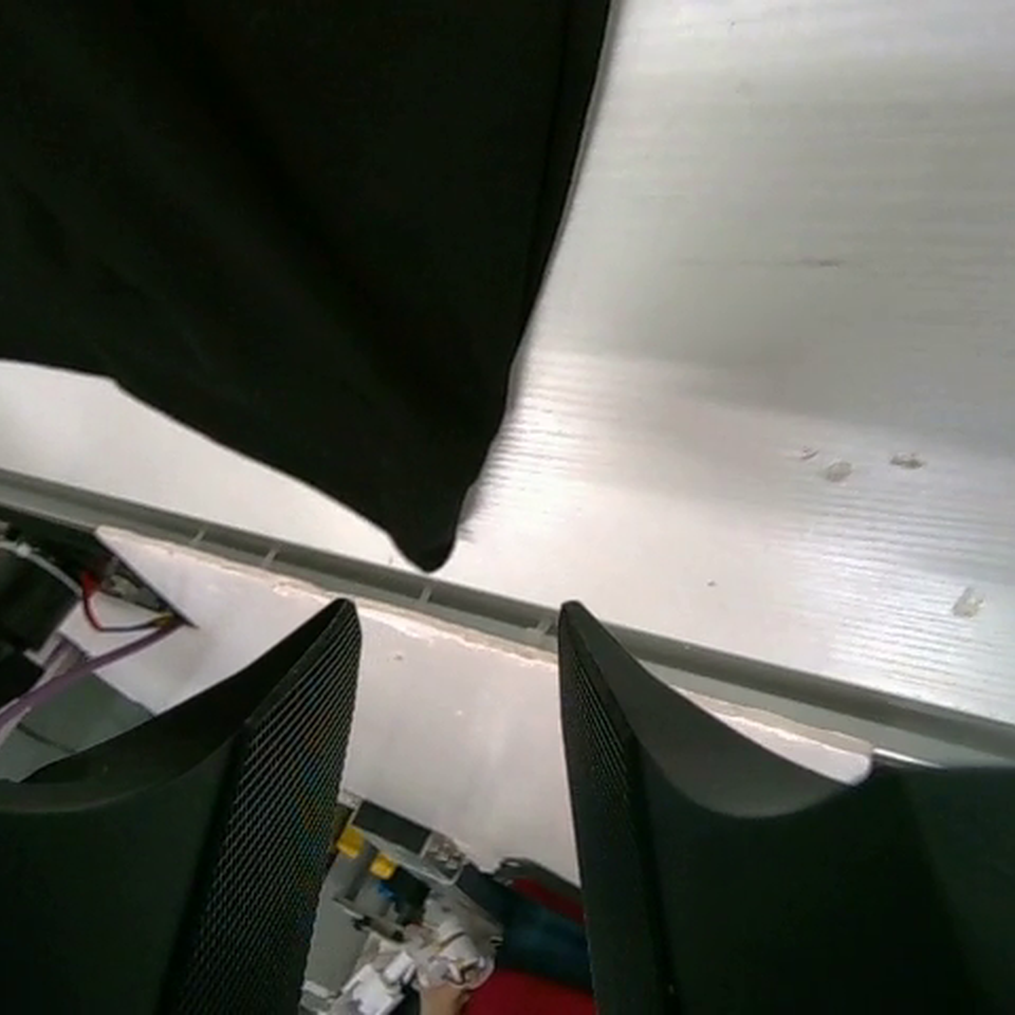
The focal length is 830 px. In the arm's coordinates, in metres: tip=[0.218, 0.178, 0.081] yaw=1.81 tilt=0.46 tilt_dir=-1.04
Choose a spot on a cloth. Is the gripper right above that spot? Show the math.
Cloth: pixel (195, 210)
Where the gripper would land: (606, 345)
Offset right in the picture ~ -0.107 m
Offset up in the picture ~ 0.003 m
Picture right, in the arm's axes = (cos(yaw), sin(yaw)) = (cos(1.81), sin(1.81)) = (-0.237, 0.972)
Picture up, in the arm's axes = (-sin(yaw), cos(yaw)) = (-0.972, -0.237)
Move = offset right * picture right + offset up * picture up = -0.107 * (-0.237, 0.972) + 0.003 * (-0.972, -0.237) = (0.022, -0.105) m
New position = tip + move = (0.218, 0.178) + (0.022, -0.105) = (0.240, 0.073) m
Length of the move = sqrt(0.022**2 + (-0.105)**2) = 0.107 m
Lined up (within 0.02 m)? 0.107 >= 0.02, so no
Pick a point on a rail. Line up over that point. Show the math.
Rail: pixel (703, 656)
Where the gripper would land: (606, 345)
Offset right in the picture ~ 0.052 m
Offset up in the picture ~ -0.132 m
Picture right, in the arm's axes = (cos(yaw), sin(yaw)) = (cos(1.81), sin(1.81)) = (-0.237, 0.972)
Picture up, in the arm's axes = (-sin(yaw), cos(yaw)) = (-0.972, -0.237)
Move = offset right * picture right + offset up * picture up = 0.052 * (-0.237, 0.972) + (-0.132) * (-0.972, -0.237) = (0.116, 0.082) m
New position = tip + move = (0.218, 0.178) + (0.116, 0.082) = (0.334, 0.260) m
Length of the move = sqrt(0.116**2 + 0.082**2) = 0.142 m
Lined up before moving (within 0.02 m)? 0.142 >= 0.02, so no
